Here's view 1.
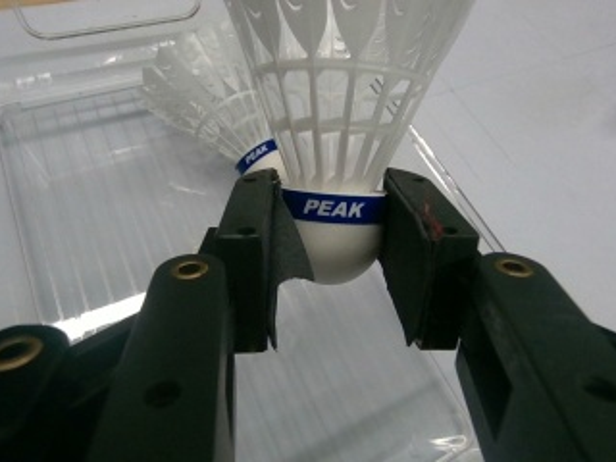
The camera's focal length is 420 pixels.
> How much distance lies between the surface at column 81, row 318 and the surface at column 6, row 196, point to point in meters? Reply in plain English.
0.075 metres or so.
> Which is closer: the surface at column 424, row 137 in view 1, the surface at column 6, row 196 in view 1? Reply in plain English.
Pretty sure it's the surface at column 6, row 196 in view 1.
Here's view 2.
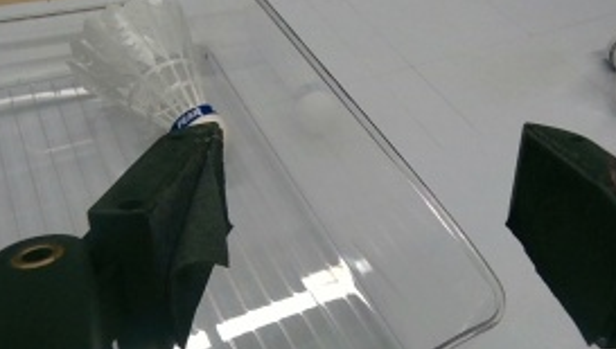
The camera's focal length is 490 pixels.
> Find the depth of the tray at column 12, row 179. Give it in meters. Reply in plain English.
Roughly 0.241 metres from the viewpoint.
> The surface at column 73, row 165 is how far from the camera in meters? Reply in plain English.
It's roughly 0.250 metres from the lens.
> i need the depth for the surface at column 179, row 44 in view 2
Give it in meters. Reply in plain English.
About 0.246 metres.
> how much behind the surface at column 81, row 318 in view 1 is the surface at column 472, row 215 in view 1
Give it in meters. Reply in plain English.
Looks like 0.063 metres.
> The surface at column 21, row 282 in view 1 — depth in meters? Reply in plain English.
The surface at column 21, row 282 in view 1 sits about 0.183 metres away.
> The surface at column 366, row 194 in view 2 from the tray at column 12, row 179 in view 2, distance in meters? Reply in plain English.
About 0.171 metres apart.
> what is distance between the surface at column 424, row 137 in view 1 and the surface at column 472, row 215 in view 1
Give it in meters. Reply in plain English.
Best guess: 0.059 metres.
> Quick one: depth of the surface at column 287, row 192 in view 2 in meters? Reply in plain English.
I'd say 0.250 metres.
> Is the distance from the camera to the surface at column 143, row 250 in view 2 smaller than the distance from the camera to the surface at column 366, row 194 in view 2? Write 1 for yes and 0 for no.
1
